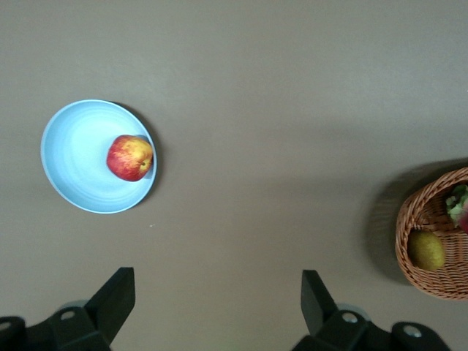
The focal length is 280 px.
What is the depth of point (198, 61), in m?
0.468
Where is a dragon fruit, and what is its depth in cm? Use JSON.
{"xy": [457, 202], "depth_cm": 45.2}
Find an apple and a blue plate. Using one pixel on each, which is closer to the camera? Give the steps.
Apple: at (129, 161), depth ~ 44.3 cm
Blue plate: at (78, 137), depth ~ 49.6 cm
Compare the depths: 44.3 < 49.6
Closer to the camera: apple
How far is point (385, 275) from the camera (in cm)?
55.7
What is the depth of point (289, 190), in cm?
51.9
